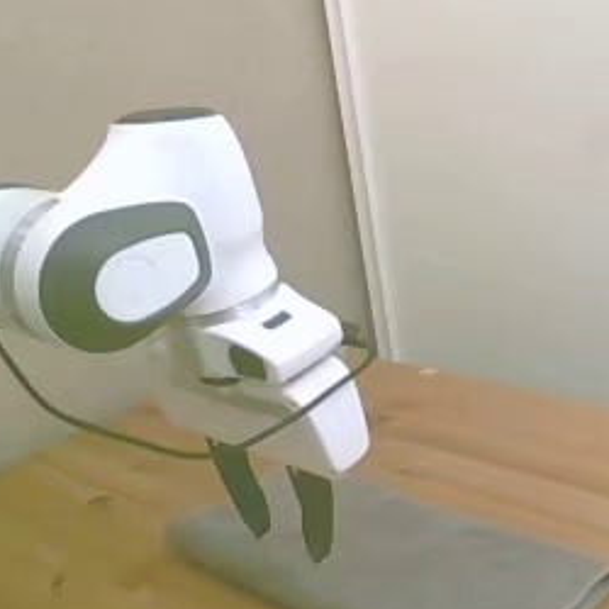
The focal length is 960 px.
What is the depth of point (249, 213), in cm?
63.8
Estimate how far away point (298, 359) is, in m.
0.618
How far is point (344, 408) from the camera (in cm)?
63.9
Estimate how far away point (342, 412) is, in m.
0.637
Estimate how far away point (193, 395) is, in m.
0.718
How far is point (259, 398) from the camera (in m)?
0.665
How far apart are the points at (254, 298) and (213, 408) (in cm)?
11.4
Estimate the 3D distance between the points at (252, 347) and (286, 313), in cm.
4.1
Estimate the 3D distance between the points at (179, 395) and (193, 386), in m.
0.023
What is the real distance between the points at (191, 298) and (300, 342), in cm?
7.8
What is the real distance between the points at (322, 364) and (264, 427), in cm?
7.2
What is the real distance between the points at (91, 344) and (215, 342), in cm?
9.3
